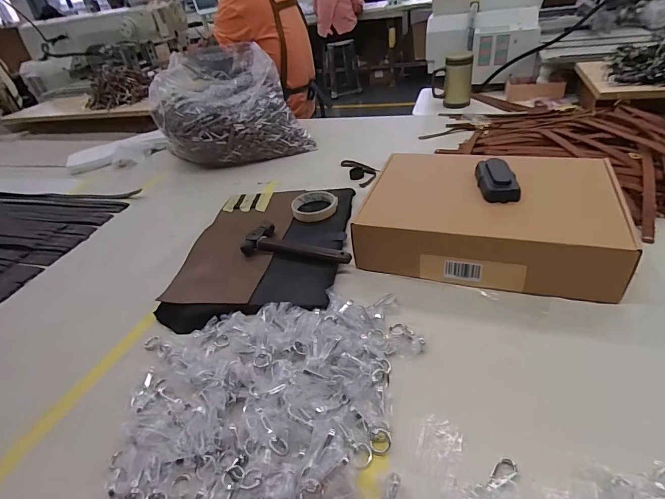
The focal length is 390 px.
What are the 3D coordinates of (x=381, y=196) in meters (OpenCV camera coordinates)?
(0.079, -0.086, 0.628)

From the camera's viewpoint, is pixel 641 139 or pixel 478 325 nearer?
pixel 478 325

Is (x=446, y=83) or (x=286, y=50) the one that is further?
(x=286, y=50)

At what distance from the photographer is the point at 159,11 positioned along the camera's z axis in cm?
164.2

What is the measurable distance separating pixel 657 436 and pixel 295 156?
2.919ft

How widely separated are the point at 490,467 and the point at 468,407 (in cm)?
6.7

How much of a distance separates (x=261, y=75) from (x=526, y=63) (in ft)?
2.790

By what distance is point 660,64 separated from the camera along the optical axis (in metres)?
0.928

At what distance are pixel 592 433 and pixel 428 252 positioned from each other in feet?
0.907

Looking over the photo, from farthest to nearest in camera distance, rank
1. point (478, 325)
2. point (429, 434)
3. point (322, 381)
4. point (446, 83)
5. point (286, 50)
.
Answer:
point (286, 50)
point (446, 83)
point (478, 325)
point (322, 381)
point (429, 434)

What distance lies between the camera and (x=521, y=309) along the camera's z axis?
1.647 ft

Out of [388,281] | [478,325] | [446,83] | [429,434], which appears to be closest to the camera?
[429,434]

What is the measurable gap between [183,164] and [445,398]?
0.862 m

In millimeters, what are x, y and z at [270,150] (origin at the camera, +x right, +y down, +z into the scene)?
(-163, -258, 1010)

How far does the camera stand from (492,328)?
0.493 metres

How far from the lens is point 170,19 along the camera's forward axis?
166.9cm

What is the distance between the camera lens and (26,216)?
2.887ft

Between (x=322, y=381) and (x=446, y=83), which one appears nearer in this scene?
(x=322, y=381)

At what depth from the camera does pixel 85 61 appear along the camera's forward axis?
70.73 inches

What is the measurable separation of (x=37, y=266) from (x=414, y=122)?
970mm

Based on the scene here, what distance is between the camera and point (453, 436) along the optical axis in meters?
0.381

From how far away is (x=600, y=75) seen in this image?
98.9 centimetres

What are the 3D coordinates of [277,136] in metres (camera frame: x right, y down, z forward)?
(-0.143, -0.293, 1.002)
